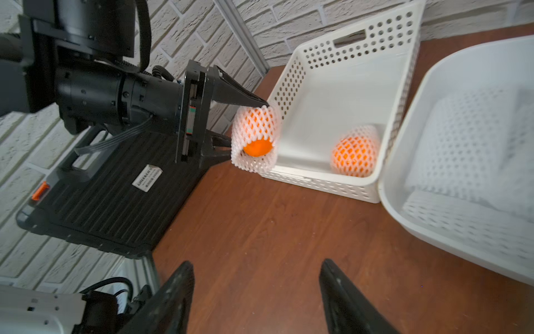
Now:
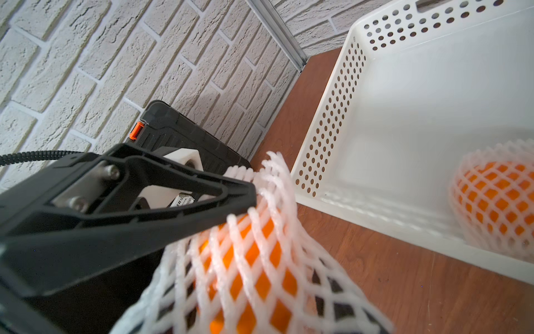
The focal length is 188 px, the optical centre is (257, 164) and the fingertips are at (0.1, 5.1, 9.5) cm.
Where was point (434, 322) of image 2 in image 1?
[315, 231]
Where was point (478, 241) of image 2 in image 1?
[337, 172]
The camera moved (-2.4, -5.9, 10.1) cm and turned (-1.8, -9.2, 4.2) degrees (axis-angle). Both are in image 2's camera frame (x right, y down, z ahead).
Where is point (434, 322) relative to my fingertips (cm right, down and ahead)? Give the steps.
Same point in image 1: (315, 231)
Lens distortion: small
Corrected for the turn = (315, 231) rotated by (1.8, 9.2, -4.2) degrees = (354, 223)
Shift in y = 223 − 322 = -99 px
Pixels from centre = 223 − 164 = 59 px
Depth = (focal length × move down − pixels from centre × move ahead) / shift = (188 × (-5.9) − 59 × 10.1) / (-99) = (-1109.2 − 595.9) / (-99) = -1705.1 / (-99) = 17.2 cm
Right of the camera ≈ 16.2 cm
Down from the camera ≈ 13.5 cm
From the fingertips = (right, down, depth) − fingertips = (16.2, 13.5, 17.2) − (0.1, 5.1, 9.5) = (16.1, 8.4, 7.7) cm
Between the fingers? no
